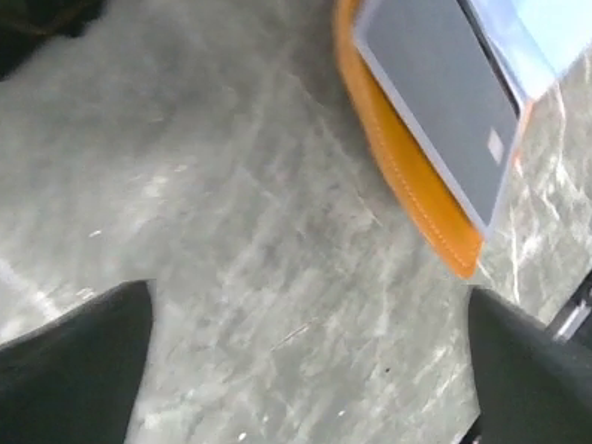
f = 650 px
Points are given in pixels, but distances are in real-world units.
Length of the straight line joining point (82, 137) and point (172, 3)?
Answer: That's roughly 4.5 centimeters.
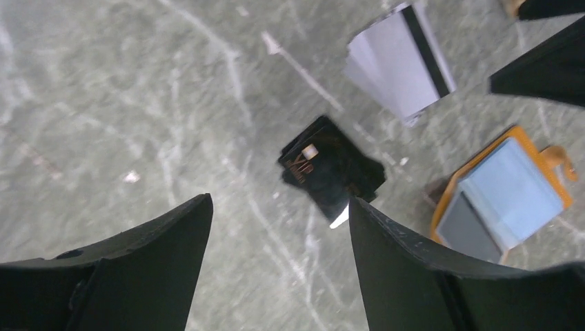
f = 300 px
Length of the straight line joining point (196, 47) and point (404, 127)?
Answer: That's roughly 20.3 centimeters.
